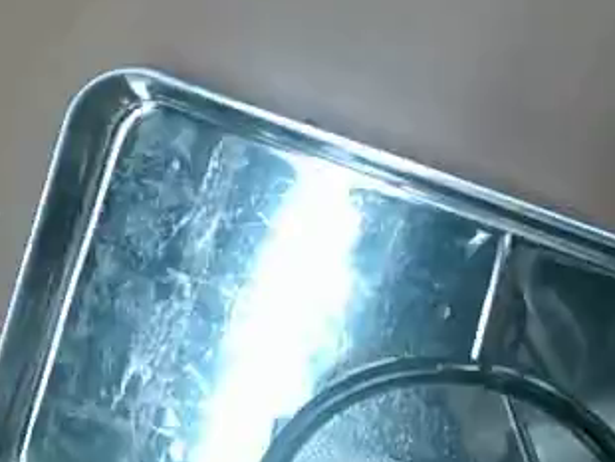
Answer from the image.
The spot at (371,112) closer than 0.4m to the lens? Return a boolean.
true
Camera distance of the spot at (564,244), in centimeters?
Somewhere near 28cm.
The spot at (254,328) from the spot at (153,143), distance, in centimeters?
Around 8cm, point to point.
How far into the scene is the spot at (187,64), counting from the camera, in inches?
I'd say 12in.
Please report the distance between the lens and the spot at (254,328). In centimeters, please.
31cm, roughly.
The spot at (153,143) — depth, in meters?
The camera is 0.31m from the spot at (153,143).
